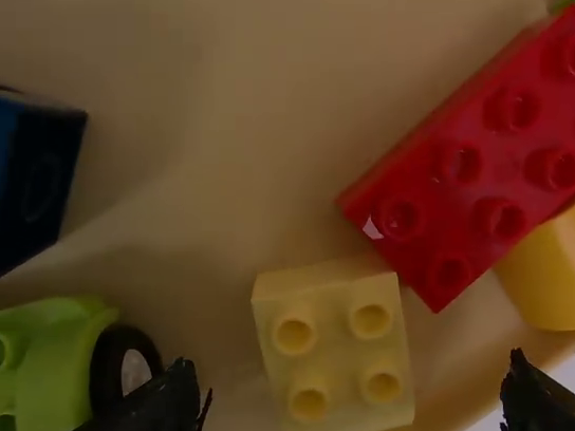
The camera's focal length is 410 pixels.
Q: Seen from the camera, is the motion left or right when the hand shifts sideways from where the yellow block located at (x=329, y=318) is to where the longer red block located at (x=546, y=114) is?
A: Right
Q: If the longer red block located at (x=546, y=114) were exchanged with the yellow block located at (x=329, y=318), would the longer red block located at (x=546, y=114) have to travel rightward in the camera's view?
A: No
